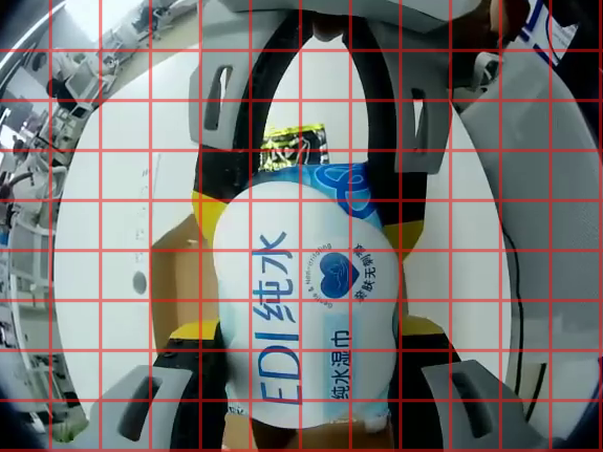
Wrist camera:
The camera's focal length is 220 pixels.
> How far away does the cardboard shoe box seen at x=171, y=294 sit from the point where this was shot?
0.267 meters.
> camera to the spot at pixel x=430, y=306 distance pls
0.236 meters.
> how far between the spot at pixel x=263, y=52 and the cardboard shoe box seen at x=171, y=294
0.311 meters.
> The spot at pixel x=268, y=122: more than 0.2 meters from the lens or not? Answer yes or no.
Yes.
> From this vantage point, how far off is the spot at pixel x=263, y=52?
0.060 meters.
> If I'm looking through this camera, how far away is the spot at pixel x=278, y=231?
0.083 meters.
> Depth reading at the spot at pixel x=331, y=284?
0.076 meters.
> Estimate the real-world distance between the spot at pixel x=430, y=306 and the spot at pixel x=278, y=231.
0.250 meters.
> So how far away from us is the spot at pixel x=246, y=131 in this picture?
0.080 meters.
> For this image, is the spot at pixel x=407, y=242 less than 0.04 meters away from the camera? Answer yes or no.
No.
